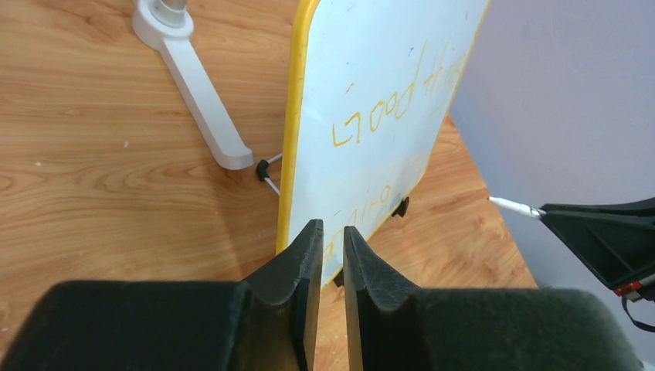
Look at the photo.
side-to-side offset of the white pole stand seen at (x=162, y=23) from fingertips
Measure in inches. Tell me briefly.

Around 7.2 in to the left.

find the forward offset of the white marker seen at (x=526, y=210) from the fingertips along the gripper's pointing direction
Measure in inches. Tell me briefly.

The white marker seen at (x=526, y=210) is 4.2 in ahead.

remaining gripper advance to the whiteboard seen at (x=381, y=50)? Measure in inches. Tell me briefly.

About 4.5 in.

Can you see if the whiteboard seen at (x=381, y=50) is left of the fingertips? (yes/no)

no

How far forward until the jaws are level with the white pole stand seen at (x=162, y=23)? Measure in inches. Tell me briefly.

Around 10.6 in to go.

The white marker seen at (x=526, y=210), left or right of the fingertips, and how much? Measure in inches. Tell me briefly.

Approximately 7.1 in to the right.

